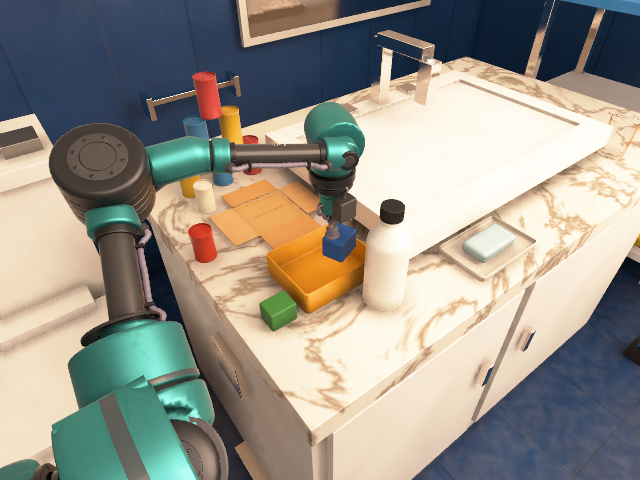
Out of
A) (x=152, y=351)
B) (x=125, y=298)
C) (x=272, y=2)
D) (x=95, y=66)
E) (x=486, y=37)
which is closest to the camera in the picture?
(x=152, y=351)

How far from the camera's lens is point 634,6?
122.3 cm

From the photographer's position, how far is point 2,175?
36.89 inches

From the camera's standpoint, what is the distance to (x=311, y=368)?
26.33 inches

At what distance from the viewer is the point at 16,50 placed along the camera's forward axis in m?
1.354

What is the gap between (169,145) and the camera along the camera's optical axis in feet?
1.602

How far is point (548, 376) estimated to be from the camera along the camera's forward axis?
5.332 ft

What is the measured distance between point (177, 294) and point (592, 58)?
7.235 ft

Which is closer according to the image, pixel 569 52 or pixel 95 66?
pixel 95 66

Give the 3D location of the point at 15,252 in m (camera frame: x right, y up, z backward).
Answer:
(-0.731, -0.030, -1.057)

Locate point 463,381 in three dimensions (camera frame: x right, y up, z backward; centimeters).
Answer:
(34.1, -33.6, -104.5)

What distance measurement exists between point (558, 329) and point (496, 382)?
1.048 ft

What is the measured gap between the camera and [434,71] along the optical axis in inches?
39.97

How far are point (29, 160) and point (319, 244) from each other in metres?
0.679

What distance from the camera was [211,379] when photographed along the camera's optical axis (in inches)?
59.88

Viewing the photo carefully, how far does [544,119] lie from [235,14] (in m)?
1.203

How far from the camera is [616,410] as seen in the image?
59.91 inches

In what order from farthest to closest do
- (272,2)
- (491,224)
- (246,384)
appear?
(272,2) > (246,384) > (491,224)

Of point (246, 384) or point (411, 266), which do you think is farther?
point (246, 384)

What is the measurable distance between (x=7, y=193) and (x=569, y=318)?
1.612 m

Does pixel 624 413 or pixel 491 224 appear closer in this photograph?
pixel 491 224

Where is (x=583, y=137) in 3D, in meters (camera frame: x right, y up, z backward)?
(0.623, 0.242, -1.041)

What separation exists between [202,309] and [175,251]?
0.247m
